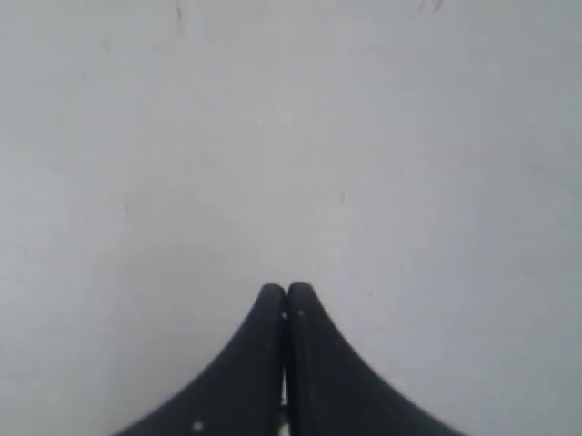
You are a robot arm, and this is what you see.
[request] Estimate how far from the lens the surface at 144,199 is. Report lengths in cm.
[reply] 32.9
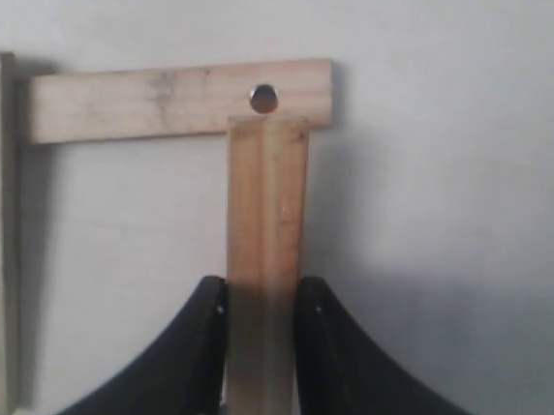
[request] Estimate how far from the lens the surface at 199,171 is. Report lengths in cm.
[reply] 13.7
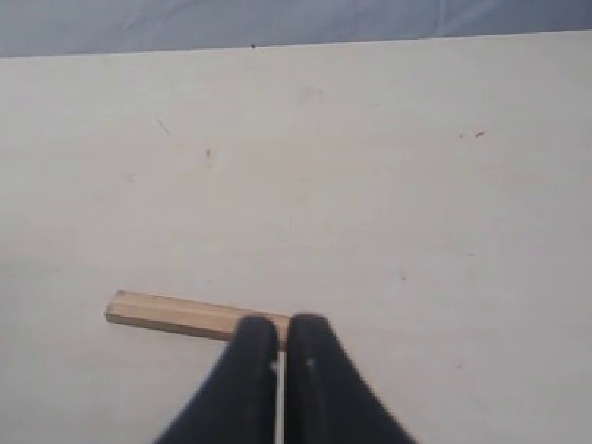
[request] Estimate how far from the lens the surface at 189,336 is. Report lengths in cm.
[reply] 38.4
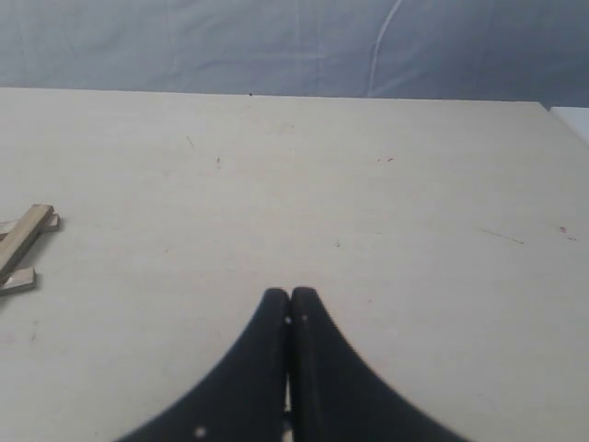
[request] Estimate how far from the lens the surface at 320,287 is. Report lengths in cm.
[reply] 36.7
